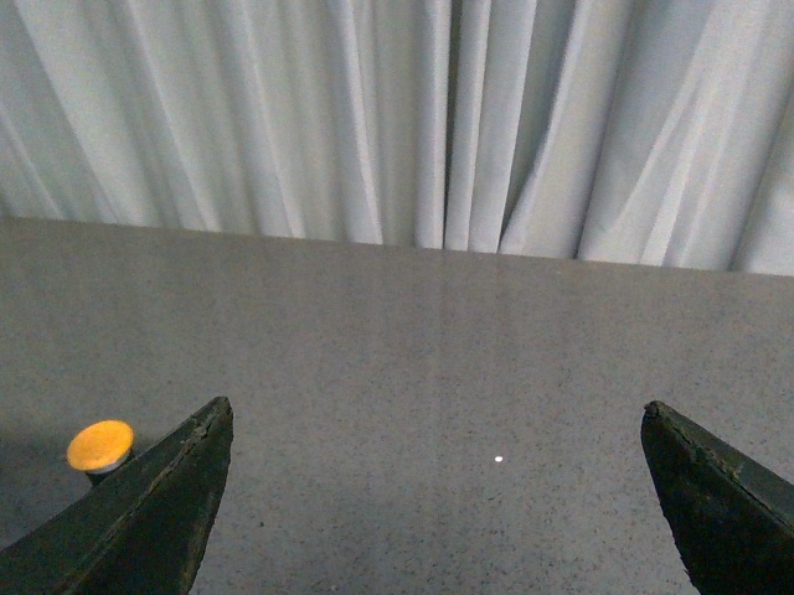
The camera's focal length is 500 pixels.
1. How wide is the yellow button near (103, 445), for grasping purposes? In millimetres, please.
about 40 millimetres
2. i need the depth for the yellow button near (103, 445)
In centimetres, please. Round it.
about 31 centimetres
